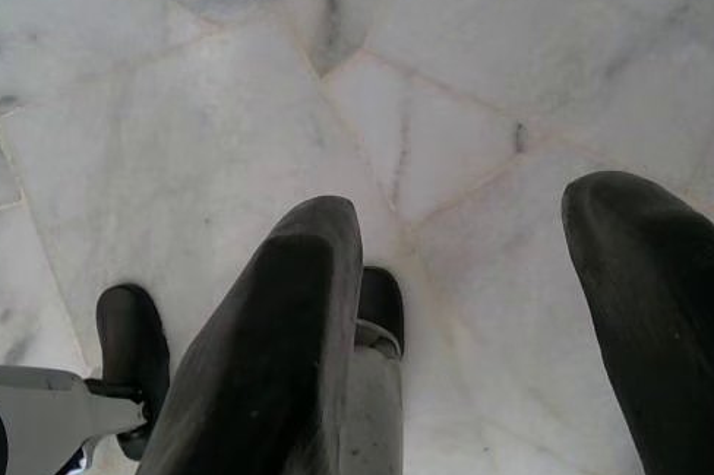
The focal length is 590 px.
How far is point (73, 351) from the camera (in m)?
0.685
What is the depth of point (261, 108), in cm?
66.8
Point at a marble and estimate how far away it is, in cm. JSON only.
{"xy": [432, 141], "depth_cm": 65.1}
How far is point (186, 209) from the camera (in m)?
0.674
